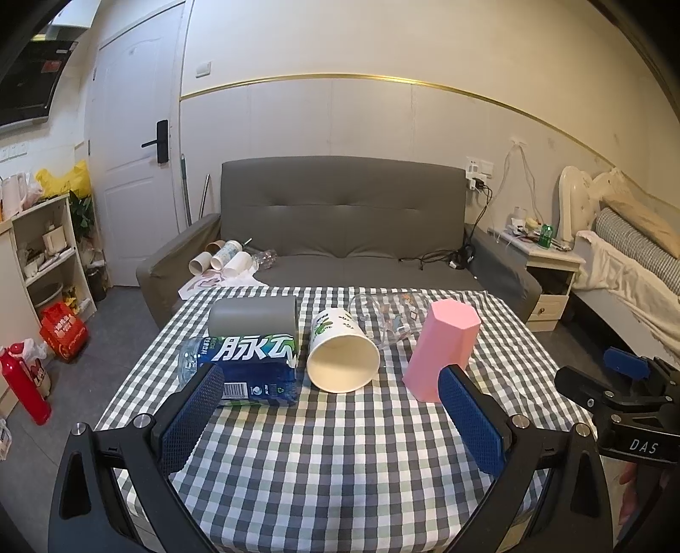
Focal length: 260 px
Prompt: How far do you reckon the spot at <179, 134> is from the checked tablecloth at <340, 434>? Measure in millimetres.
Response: roughly 1544 millimetres

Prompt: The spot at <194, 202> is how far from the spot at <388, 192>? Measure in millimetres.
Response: roughly 1026 millimetres

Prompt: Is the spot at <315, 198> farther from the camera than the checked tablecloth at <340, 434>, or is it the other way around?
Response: the spot at <315, 198>

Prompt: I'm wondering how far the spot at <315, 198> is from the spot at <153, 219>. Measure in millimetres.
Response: roughly 1038 millimetres

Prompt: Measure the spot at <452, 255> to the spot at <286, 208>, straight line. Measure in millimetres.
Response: roughly 797 millimetres

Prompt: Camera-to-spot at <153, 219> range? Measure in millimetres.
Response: roughly 1299 millimetres

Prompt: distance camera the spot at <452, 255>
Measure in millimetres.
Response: roughly 1121 millimetres

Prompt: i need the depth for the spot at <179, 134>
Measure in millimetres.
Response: roughly 1064 millimetres

